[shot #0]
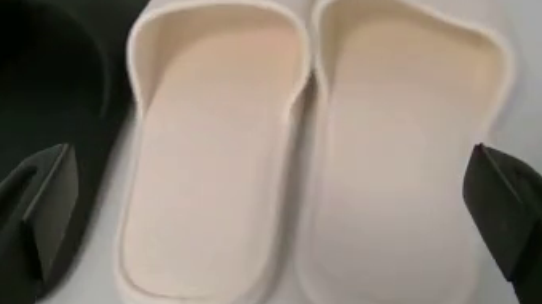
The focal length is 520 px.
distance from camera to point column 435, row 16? 32.2 centimeters
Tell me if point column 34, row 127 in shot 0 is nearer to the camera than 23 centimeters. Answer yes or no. no
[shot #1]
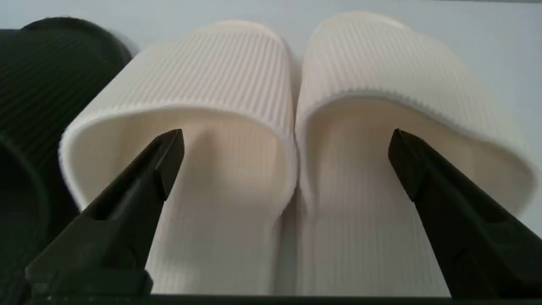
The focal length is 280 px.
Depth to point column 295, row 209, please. 15.3 centimeters
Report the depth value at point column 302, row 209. 14.4 centimeters
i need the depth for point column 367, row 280 12.6 centimeters
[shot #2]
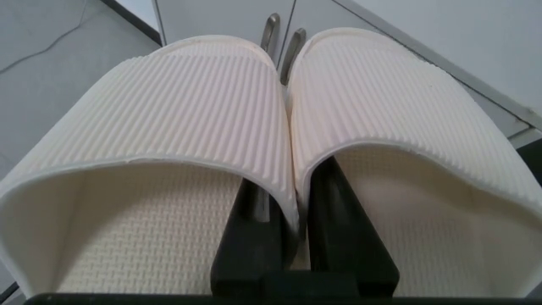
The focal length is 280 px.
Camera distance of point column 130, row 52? 101.5 centimeters
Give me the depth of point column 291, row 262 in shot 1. 14.1 centimeters
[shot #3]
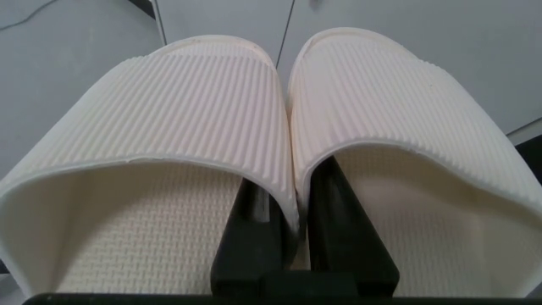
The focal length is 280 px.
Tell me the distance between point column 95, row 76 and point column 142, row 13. 27.2 centimeters
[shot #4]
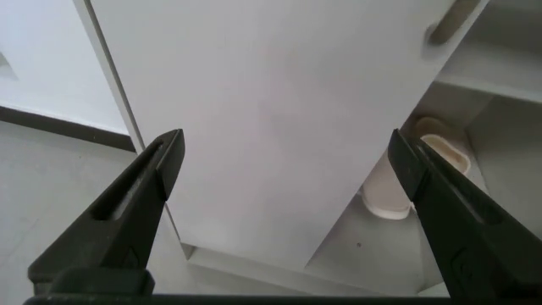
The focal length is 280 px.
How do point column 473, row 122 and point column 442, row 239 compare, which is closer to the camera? point column 442, row 239
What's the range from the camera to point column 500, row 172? 41.6 centimeters
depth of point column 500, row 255 6.5 centimeters
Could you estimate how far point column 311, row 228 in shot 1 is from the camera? 14.1 centimeters
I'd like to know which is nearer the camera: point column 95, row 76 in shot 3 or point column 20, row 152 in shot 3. point column 20, row 152 in shot 3
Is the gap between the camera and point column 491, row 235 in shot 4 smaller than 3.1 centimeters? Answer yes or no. no
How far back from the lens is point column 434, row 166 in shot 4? 9.6 centimeters
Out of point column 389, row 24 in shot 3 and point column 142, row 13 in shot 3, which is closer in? point column 389, row 24 in shot 3
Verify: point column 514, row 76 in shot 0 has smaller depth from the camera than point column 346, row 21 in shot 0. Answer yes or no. yes
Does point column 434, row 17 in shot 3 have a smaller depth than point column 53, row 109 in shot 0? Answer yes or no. no
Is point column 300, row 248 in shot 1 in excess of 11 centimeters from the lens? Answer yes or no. yes
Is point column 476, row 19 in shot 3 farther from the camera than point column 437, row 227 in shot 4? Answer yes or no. yes
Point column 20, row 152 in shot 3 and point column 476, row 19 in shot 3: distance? 107.2 centimeters
